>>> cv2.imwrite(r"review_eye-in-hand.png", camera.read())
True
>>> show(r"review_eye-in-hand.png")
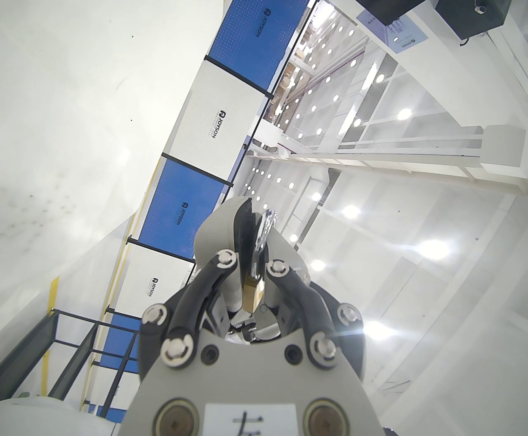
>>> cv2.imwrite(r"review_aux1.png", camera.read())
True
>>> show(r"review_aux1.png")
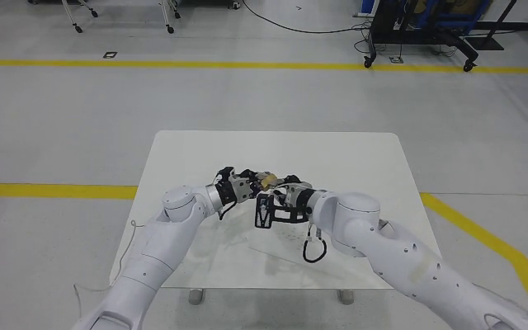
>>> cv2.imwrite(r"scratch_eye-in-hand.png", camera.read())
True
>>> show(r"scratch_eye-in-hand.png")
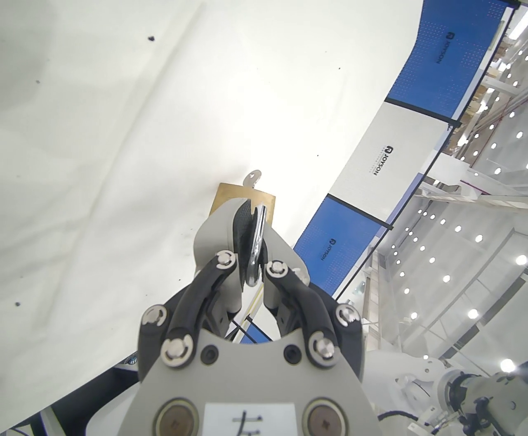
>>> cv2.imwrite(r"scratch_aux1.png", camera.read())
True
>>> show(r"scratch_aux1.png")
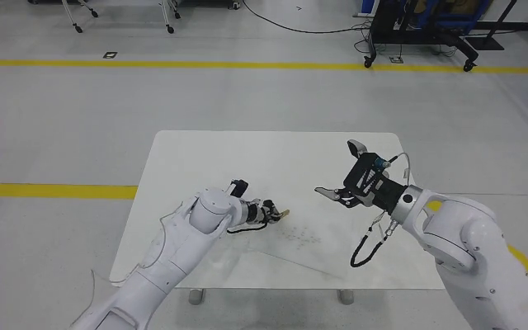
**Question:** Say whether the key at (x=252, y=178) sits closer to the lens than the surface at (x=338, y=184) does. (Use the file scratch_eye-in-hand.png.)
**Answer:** Yep.

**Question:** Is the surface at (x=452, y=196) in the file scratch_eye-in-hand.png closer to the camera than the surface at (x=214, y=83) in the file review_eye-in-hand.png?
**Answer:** Nope.

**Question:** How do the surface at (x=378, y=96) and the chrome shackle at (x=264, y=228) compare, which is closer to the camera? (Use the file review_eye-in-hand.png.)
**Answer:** The chrome shackle at (x=264, y=228).

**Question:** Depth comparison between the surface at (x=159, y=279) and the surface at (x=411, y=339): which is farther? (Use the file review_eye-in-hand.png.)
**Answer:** The surface at (x=411, y=339).

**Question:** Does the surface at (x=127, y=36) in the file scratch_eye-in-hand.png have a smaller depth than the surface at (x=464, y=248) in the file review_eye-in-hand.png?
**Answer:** Yep.

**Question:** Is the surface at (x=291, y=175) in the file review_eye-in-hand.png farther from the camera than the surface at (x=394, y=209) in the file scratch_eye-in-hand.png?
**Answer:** Yep.

